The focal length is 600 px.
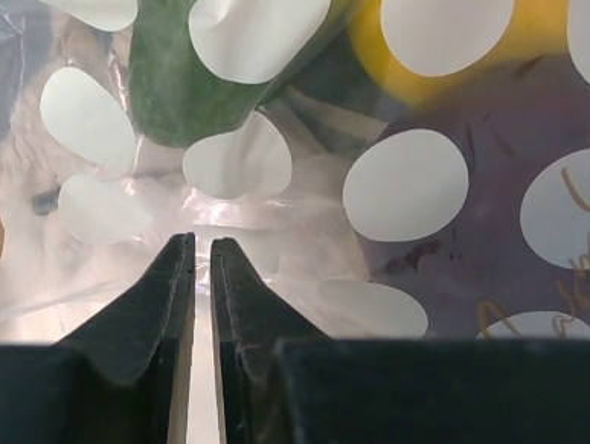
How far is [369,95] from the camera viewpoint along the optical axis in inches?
5.40

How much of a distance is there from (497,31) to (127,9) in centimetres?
8.1

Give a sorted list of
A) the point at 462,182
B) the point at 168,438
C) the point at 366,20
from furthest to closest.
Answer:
1. the point at 462,182
2. the point at 366,20
3. the point at 168,438

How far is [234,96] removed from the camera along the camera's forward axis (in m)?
0.127

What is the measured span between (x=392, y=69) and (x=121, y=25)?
6.0cm

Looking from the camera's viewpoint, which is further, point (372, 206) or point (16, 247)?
point (16, 247)

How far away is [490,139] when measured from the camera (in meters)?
0.146

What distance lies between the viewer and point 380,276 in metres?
0.160

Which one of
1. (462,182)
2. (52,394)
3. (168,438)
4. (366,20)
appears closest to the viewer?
(52,394)

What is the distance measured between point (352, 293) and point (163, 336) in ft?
0.284

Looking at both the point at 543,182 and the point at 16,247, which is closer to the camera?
the point at 543,182

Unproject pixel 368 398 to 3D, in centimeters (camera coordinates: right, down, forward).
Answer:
(0.4, 1.0, 3.4)

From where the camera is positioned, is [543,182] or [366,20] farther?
[543,182]

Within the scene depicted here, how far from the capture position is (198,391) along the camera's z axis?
0.232 metres

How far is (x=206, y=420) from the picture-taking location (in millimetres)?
232

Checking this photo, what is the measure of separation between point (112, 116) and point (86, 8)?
2.9 centimetres

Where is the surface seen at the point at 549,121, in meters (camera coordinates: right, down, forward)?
(0.059, -0.024, 0.147)

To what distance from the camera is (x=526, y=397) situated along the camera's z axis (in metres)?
0.036

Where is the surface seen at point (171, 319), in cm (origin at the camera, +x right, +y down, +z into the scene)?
(-2.0, 1.6, 9.6)

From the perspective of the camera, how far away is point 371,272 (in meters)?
0.160

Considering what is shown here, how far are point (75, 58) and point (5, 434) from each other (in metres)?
0.123

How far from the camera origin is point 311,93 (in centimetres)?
13.7

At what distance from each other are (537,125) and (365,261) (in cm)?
5.2
